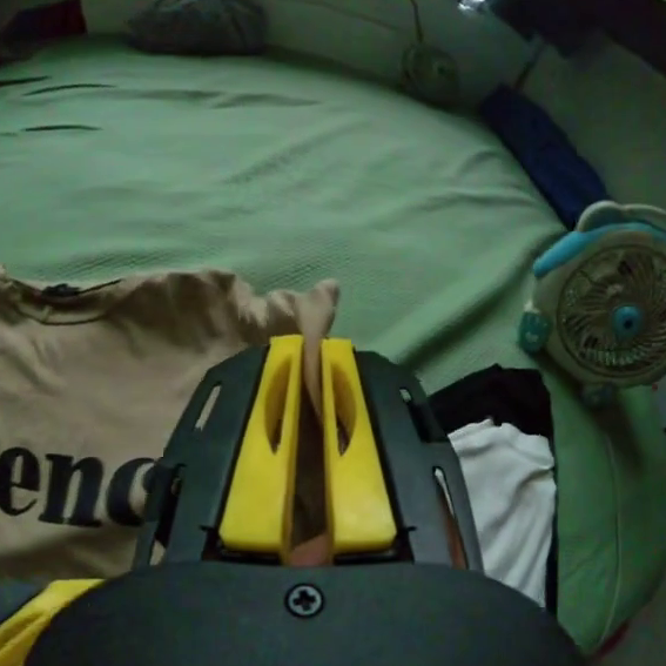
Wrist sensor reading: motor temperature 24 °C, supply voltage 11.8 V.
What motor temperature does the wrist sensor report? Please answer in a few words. 24 °C
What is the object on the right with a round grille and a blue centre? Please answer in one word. Fan
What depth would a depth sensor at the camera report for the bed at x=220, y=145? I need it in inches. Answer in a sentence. It's about 19.9 inches away.
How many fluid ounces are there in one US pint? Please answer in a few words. 16 US fluid ounces
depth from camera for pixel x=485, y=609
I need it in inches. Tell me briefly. 1.6 inches, roughly.
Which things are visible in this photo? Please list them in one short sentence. A tan shirt with dark lettering, black and white fabric, a fan, a green bed covering and a black and yellow gripper are visible.
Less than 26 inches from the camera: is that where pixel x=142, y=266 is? Yes.
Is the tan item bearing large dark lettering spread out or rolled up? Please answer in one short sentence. It is spread out.
